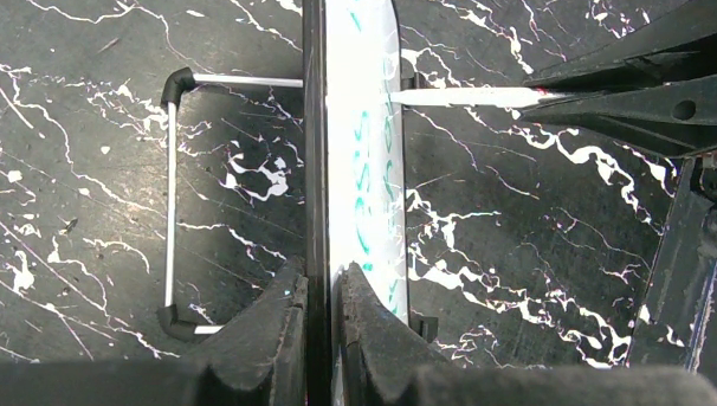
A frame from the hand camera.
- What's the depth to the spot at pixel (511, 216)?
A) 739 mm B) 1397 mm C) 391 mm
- C) 391 mm
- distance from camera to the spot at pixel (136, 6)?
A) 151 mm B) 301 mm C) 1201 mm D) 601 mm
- B) 301 mm
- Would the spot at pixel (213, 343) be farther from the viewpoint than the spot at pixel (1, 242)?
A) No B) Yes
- A) No
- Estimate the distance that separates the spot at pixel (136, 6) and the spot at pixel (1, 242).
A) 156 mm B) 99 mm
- A) 156 mm
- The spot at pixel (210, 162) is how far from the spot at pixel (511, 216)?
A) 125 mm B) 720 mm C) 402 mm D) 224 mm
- D) 224 mm
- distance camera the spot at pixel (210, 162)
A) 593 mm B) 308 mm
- B) 308 mm
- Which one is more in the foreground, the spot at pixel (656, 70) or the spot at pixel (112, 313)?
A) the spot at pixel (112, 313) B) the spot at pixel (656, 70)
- B) the spot at pixel (656, 70)
